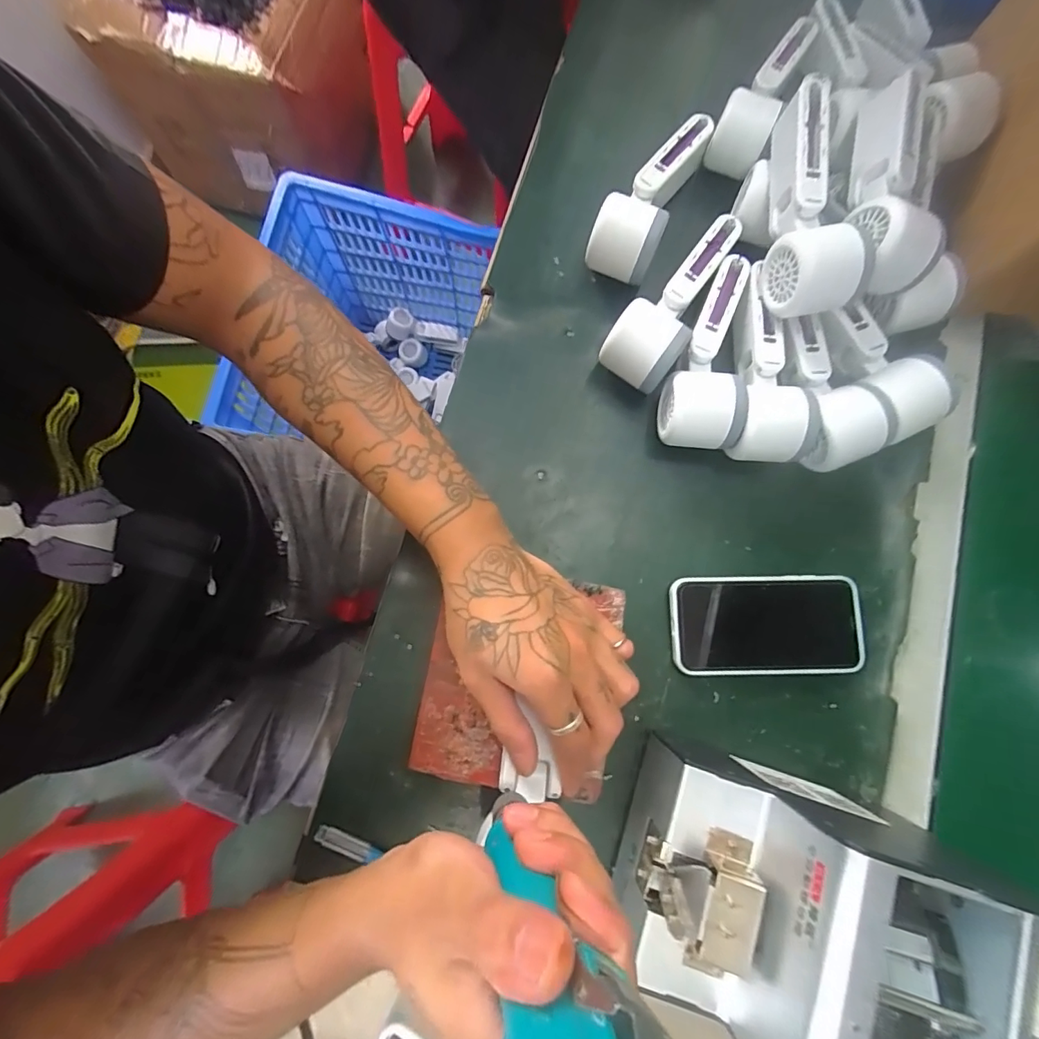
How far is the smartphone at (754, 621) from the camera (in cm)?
37.3
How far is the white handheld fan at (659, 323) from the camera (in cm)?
39.4
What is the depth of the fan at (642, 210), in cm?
40.8
